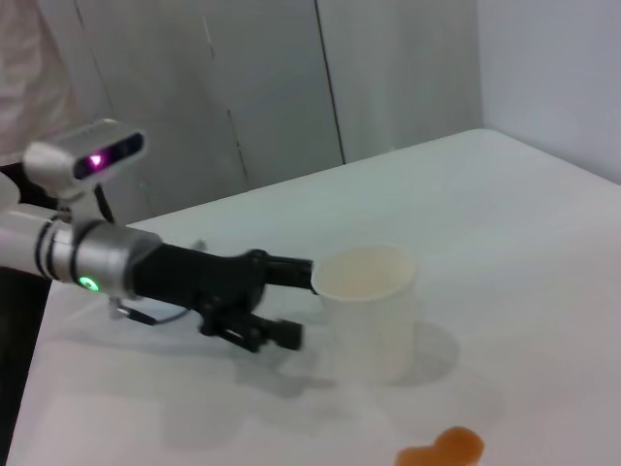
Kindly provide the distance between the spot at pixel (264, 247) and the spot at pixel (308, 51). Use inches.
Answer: That's roughly 41.9in.
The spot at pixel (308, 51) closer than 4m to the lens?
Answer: yes
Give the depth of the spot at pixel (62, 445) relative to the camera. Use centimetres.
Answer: Looks like 42.7cm.
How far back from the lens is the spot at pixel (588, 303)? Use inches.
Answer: Estimated at 18.3in.
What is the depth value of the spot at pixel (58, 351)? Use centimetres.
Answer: 53.5cm or so.
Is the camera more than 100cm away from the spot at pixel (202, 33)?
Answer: yes
